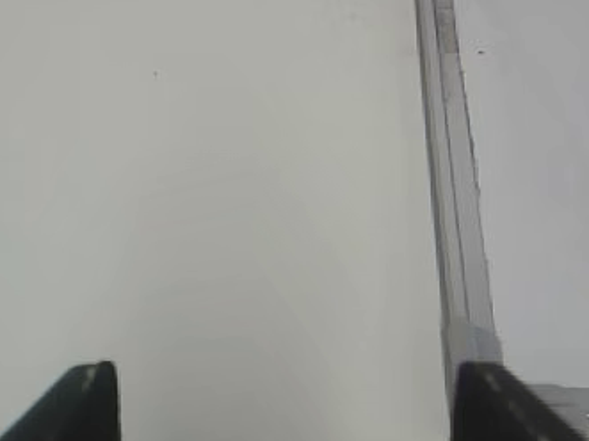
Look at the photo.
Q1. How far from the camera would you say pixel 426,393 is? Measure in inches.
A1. Pixel 426,393 sits about 14.4 inches away.

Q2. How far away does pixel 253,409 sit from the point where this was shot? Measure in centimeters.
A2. The camera is 36.6 centimeters from pixel 253,409.

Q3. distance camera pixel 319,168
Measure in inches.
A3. I'd estimate 17.2 inches.

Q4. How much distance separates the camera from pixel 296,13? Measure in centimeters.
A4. The depth is 50.6 centimeters.

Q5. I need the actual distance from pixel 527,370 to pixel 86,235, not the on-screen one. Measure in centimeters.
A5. That's roughly 21.1 centimeters.

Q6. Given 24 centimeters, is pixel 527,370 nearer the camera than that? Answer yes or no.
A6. no

